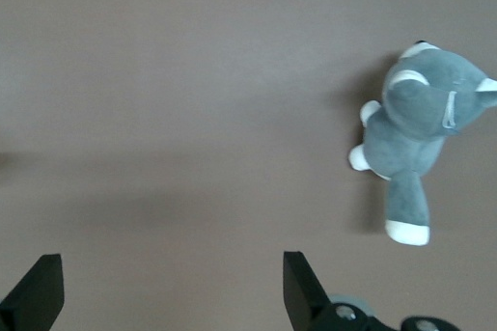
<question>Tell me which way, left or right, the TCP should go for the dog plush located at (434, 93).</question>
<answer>Right, I think.</answer>
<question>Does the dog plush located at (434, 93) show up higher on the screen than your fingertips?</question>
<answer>Yes.</answer>
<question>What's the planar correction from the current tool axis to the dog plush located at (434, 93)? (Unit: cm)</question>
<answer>You'd move 29.9 centimeters right and 6.3 centimeters up.</answer>
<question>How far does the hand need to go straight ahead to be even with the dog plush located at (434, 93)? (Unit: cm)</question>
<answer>Roughly 28.9 centimeters.</answer>
